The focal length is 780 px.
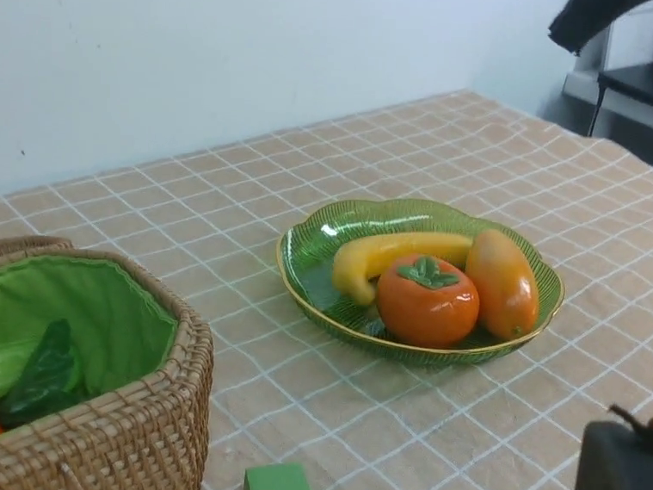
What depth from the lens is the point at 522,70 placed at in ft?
4.56

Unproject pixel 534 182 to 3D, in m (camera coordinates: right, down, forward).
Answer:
(0.269, -0.080, 1.007)

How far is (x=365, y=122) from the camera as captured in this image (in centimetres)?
112.4

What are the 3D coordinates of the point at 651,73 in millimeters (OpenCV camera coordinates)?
(622, -327, 1505)

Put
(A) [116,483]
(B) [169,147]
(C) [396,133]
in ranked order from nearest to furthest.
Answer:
1. (A) [116,483]
2. (B) [169,147]
3. (C) [396,133]

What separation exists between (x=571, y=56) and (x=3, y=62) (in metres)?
1.06

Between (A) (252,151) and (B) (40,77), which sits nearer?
(B) (40,77)

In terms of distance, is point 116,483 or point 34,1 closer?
point 116,483

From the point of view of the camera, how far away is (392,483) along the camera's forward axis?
0.52 m

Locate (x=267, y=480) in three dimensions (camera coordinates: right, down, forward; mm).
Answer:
(-36, 142, 462)

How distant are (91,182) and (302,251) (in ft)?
0.92

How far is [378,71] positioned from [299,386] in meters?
0.66

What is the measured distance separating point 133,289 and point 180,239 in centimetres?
31.2

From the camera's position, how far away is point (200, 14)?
2.893 feet

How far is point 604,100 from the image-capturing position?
146.3cm

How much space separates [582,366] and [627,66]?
1.03m

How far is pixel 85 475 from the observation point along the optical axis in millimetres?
370

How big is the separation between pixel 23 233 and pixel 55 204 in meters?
0.07

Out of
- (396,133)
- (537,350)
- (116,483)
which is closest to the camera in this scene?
(116,483)

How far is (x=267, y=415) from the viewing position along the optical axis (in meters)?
0.56

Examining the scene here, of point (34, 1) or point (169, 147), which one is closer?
point (34, 1)

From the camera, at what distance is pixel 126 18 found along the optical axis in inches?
32.46

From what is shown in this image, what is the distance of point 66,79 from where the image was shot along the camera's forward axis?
80.9 centimetres
